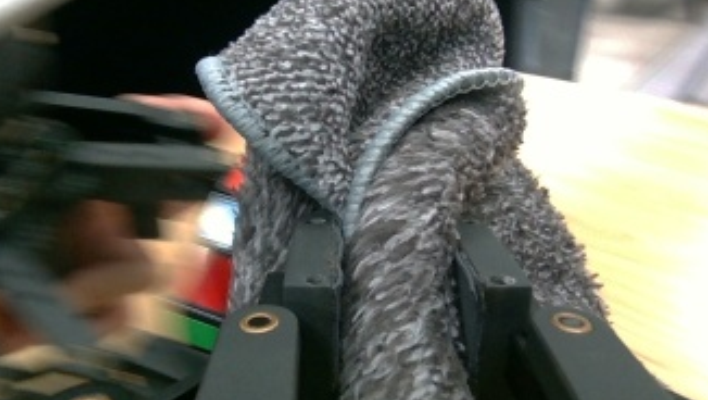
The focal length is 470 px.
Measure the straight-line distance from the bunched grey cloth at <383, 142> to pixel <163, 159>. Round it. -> About 9 cm
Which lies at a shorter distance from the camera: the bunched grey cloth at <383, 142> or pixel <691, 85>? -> The bunched grey cloth at <383, 142>
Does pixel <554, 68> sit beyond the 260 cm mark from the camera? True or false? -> False
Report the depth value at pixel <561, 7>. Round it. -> About 164 cm
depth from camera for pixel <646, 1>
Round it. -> About 286 cm
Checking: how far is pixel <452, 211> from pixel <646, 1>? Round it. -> About 347 cm
